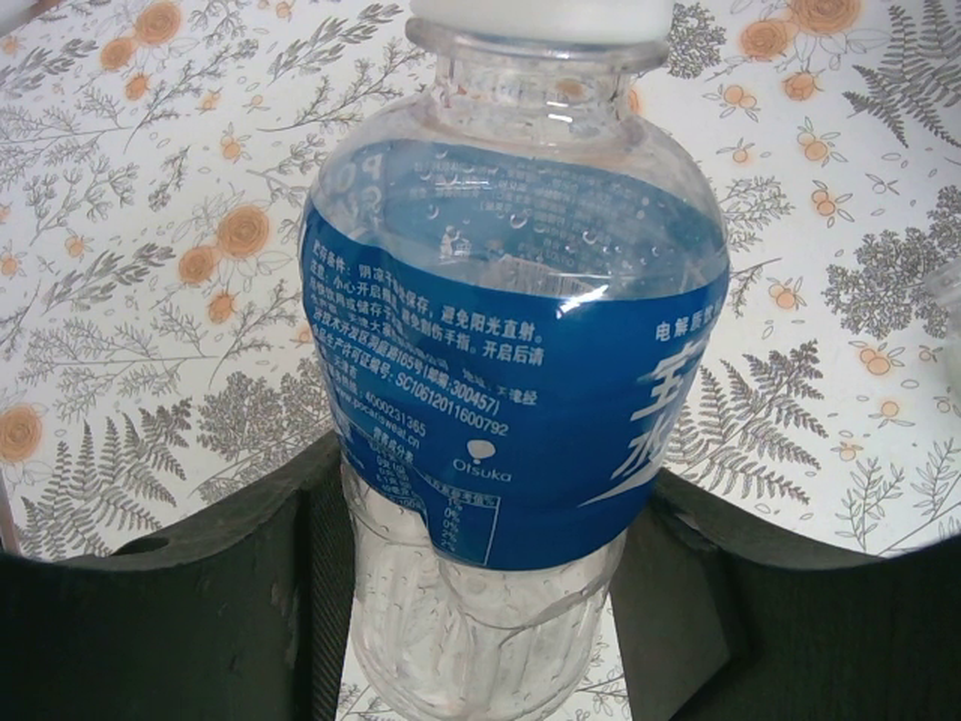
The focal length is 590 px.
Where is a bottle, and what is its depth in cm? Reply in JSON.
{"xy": [503, 376], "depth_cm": 7.4}
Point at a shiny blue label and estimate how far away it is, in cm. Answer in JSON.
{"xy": [601, 346], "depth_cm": 7.3}
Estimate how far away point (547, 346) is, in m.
0.072
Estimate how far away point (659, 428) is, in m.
0.089
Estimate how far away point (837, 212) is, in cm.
34.3
